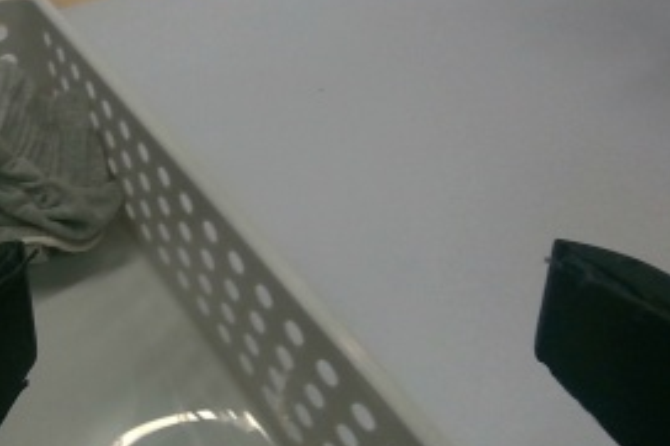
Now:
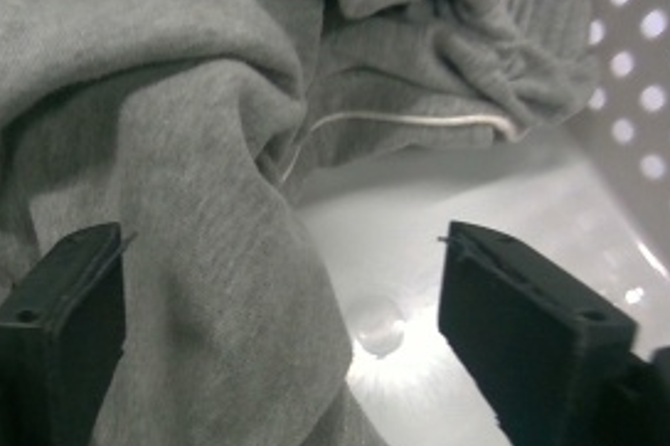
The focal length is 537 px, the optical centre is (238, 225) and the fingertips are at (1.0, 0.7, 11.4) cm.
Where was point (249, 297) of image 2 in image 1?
out of view
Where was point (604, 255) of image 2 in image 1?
[156, 328]
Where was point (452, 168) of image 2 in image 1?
[40, 279]
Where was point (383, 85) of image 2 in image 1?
out of view
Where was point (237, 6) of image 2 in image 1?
out of view
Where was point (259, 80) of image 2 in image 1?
out of view
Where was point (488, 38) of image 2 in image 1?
[15, 181]
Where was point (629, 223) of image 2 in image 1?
[175, 299]
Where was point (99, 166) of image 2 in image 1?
out of view
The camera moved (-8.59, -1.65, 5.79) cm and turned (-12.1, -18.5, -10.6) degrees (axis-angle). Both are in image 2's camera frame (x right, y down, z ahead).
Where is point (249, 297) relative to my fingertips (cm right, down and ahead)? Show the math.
Same point in image 1: out of view, so can't triangulate
Depth by eye: about 11.1 cm
Right of the camera = (x - centre x) * depth / focal length = (249 - 238) * 11.1 / 537 = 0.2 cm
Down from the camera = (y - centre y) * depth / focal length = (297 - 225) * 11.1 / 537 = 1.5 cm
From the fingertips = (right, down, depth) - fingertips = (0.2, 1.5, 11.1) - (1.0, 0.7, 11.4) = (-0.8, 0.8, -0.3) cm
Between the fingers? yes
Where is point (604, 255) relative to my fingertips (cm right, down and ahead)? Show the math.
Same point in image 1: (156, 328)
Lens distortion: small
Corrected for the turn = (156, 328) rotated by (12.1, 18.5, 10.6) degrees = (324, 213)
Parallax in x = 324 - 604 = -280 px
Pixels from centre = 324 - 238 = 86 px
Depth = (focal length * move right - pixels from centre * move ahead) / parallax = (537 * (-8.59) - 86 * 5.79) / (-280) = (-4612.83 - 497.94) / (-280) = -5110.77 / (-280) = 18.3 cm
Right of the camera = (x - centre x) * depth / focal length = (604 - 238) * 18.3 / 537 = 12.5 cm
Down from the camera = (y - centre y) * depth / focal length = (255 - 225) * 18.3 / 537 = 1.0 cm
From the fingertips = (right, down, depth) - fingertips = (12.5, 1.0, 18.3) - (1.0, 0.7, 11.4) = (11.5, 0.3, 6.9) cm
Between the fingers? no
